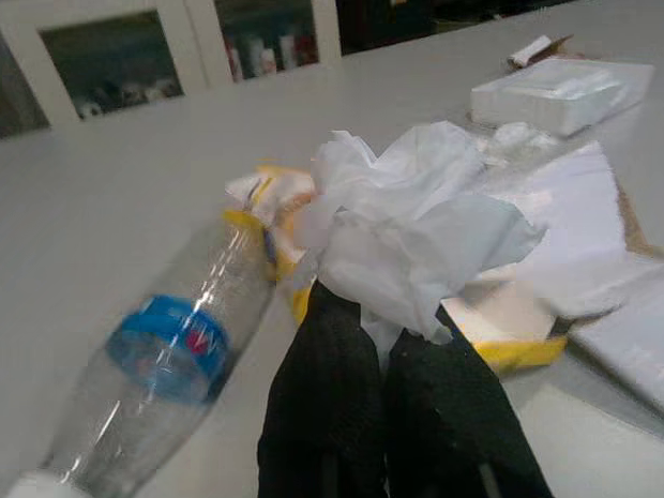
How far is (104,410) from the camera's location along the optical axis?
0.584 ft

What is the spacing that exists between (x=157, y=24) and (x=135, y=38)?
0.06 metres

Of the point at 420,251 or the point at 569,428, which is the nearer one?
the point at 420,251

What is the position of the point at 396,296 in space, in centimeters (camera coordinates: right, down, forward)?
(1.0, 0.8, 7.0)

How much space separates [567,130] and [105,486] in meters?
0.43

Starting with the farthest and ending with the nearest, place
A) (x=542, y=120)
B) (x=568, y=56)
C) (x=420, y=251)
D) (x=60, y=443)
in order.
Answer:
(x=568, y=56)
(x=542, y=120)
(x=60, y=443)
(x=420, y=251)

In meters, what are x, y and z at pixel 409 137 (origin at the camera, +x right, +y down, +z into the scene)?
(0.019, -0.027, 0.106)

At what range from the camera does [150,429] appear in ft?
0.61

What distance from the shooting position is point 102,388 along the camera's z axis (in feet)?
0.61

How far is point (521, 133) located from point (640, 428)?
24.1cm

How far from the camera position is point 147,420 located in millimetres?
186

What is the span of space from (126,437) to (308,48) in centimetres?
111.9

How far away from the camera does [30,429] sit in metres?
0.21

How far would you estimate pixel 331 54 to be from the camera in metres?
1.12

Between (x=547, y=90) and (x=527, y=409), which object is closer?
(x=527, y=409)

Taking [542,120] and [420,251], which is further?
[542,120]

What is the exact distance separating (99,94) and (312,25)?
532 mm

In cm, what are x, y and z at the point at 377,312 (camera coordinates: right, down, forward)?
(0.7, 1.0, 7.1)

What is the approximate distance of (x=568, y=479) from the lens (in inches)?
6.47

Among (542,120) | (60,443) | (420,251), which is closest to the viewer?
(420,251)

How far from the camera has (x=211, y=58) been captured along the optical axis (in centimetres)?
100.6

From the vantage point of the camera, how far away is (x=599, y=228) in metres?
0.24

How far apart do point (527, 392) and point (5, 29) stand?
107.2 cm
